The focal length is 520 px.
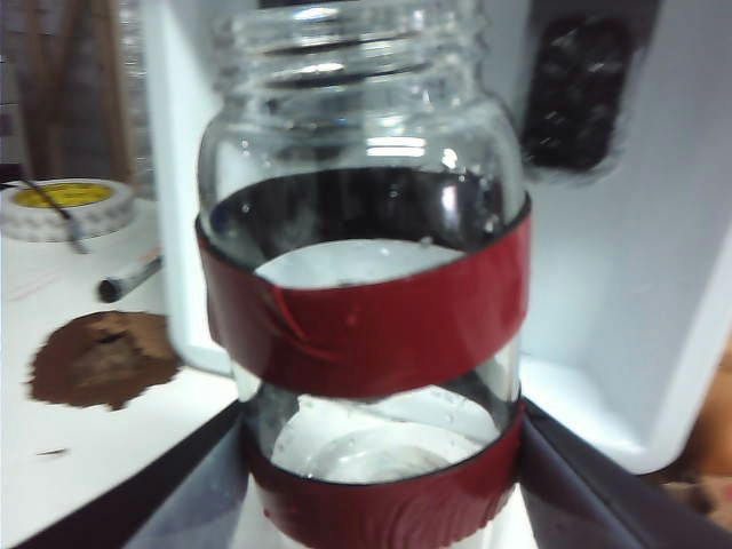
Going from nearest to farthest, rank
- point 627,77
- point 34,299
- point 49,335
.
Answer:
point 627,77 < point 49,335 < point 34,299

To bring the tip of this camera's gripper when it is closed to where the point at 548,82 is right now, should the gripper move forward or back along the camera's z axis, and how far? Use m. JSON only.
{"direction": "forward", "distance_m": 0.084}

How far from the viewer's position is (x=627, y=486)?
0.224 feet

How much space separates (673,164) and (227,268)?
19.2 centimetres

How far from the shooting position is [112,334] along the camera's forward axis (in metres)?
0.328

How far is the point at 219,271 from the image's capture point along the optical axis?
8.0 cm

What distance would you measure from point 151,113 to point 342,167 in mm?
192

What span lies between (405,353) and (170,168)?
0.208m

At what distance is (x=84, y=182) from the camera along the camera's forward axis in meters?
0.548

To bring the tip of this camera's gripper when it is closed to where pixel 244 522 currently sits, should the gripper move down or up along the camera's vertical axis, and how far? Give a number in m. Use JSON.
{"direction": "down", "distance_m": 0.060}

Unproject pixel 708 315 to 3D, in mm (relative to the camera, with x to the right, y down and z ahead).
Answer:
(129, 16, 201)

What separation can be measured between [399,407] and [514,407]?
2.5 cm

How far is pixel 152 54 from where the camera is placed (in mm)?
223

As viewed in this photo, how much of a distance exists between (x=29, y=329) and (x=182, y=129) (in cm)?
18.5

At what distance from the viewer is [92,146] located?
5.833 feet

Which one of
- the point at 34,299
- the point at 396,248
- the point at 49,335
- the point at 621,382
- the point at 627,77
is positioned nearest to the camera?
the point at 396,248

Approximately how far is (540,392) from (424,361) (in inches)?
7.84

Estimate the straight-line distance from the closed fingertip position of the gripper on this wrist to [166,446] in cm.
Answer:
17.5

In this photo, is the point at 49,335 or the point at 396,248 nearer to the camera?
the point at 396,248

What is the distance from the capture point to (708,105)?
18.6cm

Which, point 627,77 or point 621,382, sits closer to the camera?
point 627,77

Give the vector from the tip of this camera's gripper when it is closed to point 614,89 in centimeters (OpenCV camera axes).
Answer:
(9.2, -10.0, 8.4)

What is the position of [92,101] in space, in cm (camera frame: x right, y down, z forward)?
(-91.4, -56.1, 170.3)

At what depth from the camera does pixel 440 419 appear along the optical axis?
85 mm

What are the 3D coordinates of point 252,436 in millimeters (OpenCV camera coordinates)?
(-21, 28, 90)

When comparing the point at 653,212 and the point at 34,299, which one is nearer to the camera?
the point at 653,212

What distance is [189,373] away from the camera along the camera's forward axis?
293mm
